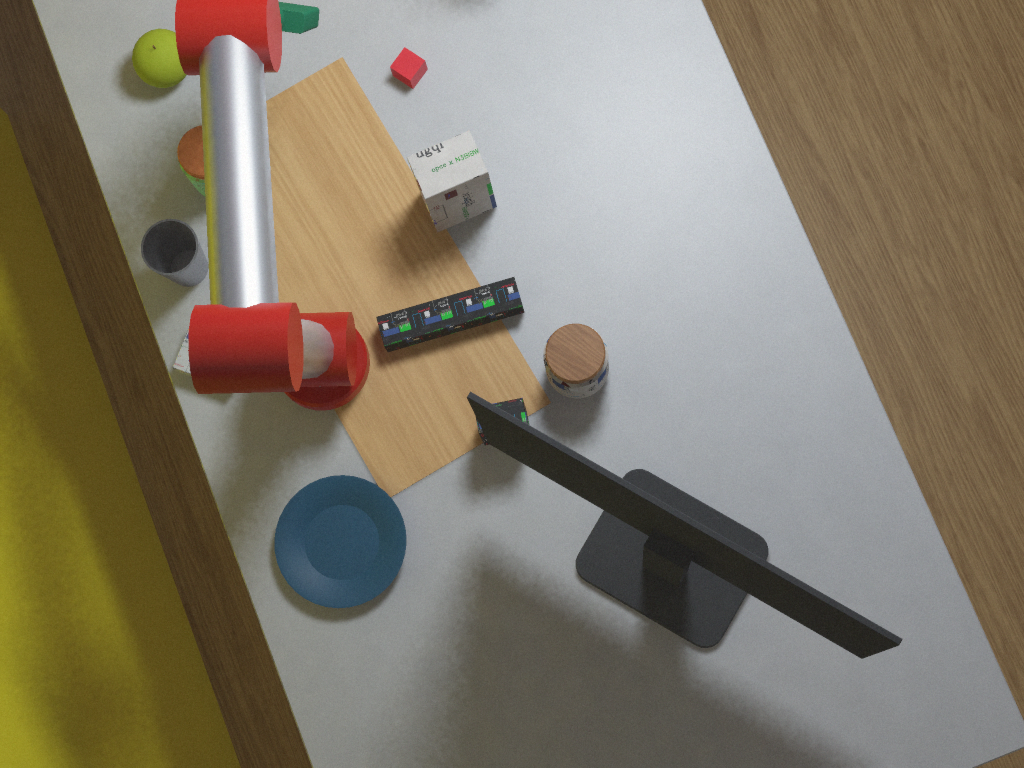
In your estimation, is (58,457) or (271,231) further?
(58,457)

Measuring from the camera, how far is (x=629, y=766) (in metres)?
2.448

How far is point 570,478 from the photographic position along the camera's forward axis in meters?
2.243

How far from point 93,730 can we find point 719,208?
109.9 centimetres

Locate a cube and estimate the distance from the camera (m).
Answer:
[408,68], 2.611 m

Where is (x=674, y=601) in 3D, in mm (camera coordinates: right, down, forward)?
(215, 288, 2474)

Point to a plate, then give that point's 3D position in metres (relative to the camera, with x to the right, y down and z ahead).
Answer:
[340, 541], at (-0.232, 0.213, 2.521)

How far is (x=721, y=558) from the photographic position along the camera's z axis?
2.148 m

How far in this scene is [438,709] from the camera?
2.477 metres

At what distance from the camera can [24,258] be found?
3.179m

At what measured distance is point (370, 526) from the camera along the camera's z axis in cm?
252.3

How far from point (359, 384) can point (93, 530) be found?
2.021 feet

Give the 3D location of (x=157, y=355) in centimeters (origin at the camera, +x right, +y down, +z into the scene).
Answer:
(-65.0, -5.2, 342.1)

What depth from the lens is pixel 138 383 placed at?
3.413 m

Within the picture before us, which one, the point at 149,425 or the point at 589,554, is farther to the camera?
the point at 149,425

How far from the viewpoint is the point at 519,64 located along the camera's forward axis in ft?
8.660

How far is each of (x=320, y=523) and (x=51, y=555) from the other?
392 millimetres

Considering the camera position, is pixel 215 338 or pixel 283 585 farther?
pixel 283 585

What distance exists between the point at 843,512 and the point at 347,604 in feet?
2.209
